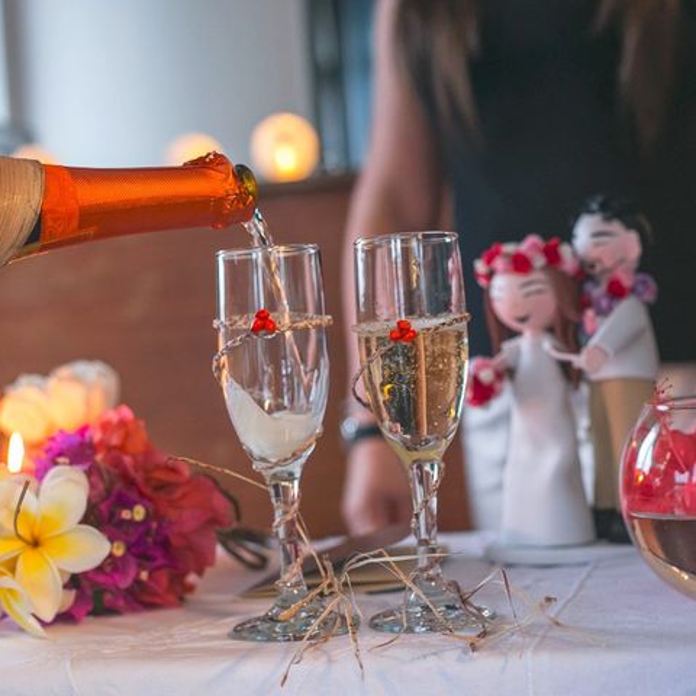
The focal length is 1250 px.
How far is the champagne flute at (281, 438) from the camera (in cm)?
65.5
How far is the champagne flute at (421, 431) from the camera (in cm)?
64.7
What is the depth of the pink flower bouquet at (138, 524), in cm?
78.0
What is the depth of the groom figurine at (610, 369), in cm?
88.1
